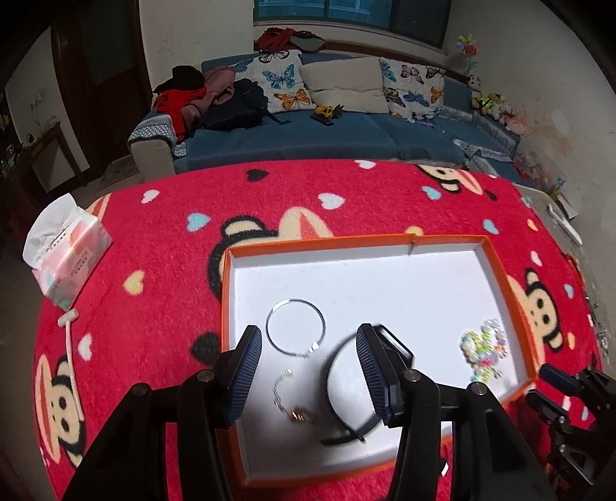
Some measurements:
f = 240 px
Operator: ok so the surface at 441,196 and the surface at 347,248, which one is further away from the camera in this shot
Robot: The surface at 441,196
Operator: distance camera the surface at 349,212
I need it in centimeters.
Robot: 27.5 cm
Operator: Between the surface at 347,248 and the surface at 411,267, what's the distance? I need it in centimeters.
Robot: 7.6 cm
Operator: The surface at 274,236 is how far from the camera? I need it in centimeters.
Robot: 25.1 cm
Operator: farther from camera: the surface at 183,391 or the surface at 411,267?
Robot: The surface at 411,267
